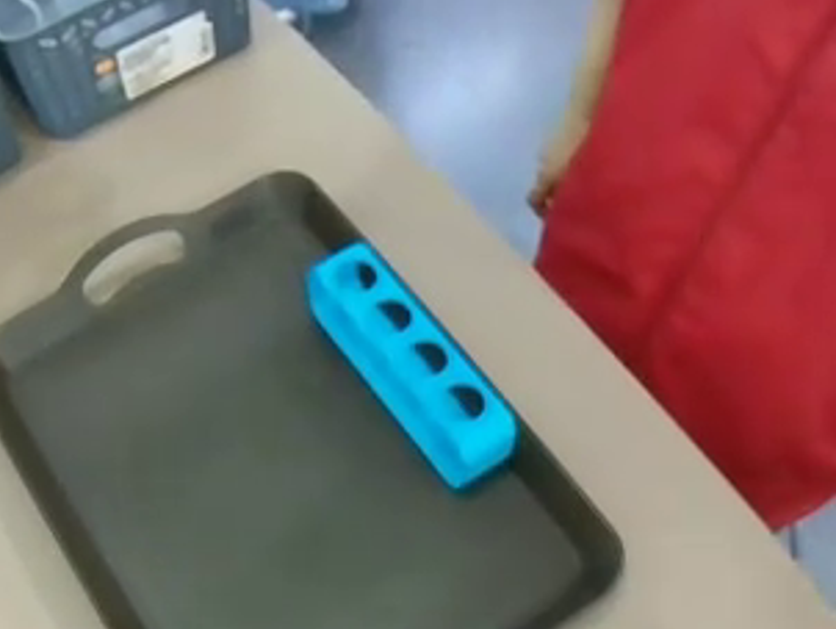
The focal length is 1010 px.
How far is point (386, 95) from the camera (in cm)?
201.8
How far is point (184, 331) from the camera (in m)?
0.70
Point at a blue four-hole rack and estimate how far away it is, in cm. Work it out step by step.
Pixel: (411, 367)
Opposite edges: (327, 257), (497, 469)
Size in the image = √((497 - 327)² + (469 - 257)²) = 272 px
True size ≈ 17.7 cm
Depth = focal length · true size / size in the image = 1010 · 17.7 / 272 = 65.7 cm
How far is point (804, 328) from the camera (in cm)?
61.4
